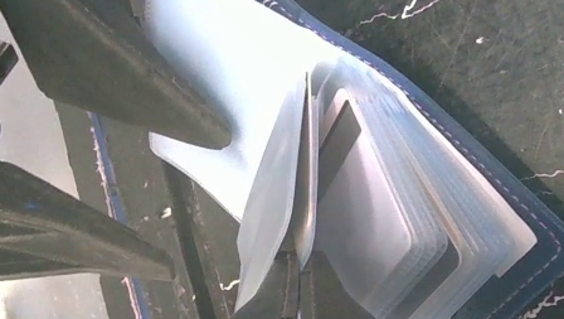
From the camera's point of view, which is nearer: the spot at pixel (169, 193) or the spot at pixel (505, 56)?
the spot at pixel (505, 56)
How far back from the lens is the spot at pixel (467, 129)?
14.8 cm
Which one is closer up, the spot at pixel (441, 221) or the spot at pixel (66, 243)?
the spot at pixel (441, 221)
the spot at pixel (344, 146) further than 8.7 cm from cam
(Y/N)
Y
